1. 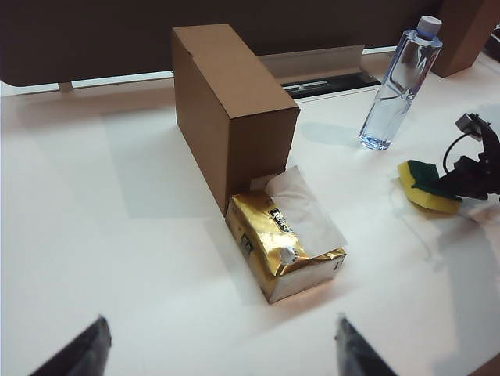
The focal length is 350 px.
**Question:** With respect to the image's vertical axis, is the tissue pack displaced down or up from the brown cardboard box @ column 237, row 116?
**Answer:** down

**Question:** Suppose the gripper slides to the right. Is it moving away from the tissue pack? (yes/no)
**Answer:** no

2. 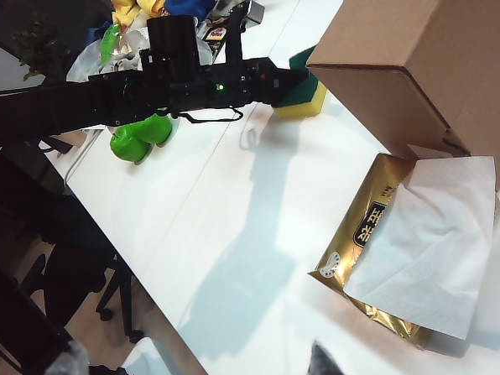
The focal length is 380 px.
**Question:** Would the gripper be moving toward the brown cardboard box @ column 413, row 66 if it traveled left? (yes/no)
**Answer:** no

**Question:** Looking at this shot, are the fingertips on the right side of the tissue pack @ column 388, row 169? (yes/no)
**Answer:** no

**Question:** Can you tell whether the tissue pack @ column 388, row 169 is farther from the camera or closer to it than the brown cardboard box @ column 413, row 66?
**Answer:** farther

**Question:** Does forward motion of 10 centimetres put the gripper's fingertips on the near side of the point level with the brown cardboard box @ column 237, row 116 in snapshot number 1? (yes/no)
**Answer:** yes

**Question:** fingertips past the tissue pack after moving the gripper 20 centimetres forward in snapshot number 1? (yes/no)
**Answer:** no

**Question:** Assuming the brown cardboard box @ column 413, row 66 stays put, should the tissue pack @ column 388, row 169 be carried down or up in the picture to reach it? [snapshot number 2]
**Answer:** up

